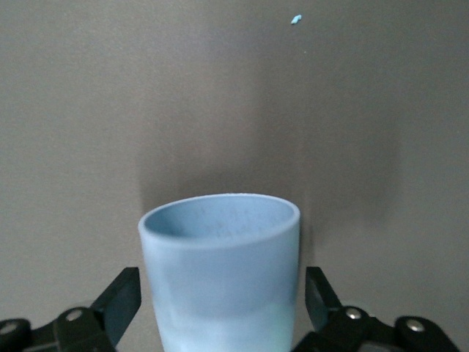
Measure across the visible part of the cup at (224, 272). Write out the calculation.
Real span ≈ 7.9 cm
Endpoints: (147, 272), (297, 272)
Span in the image = 297 − 147 = 150 px
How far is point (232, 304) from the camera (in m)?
0.126
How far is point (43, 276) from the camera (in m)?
0.180
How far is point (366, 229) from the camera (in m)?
0.182
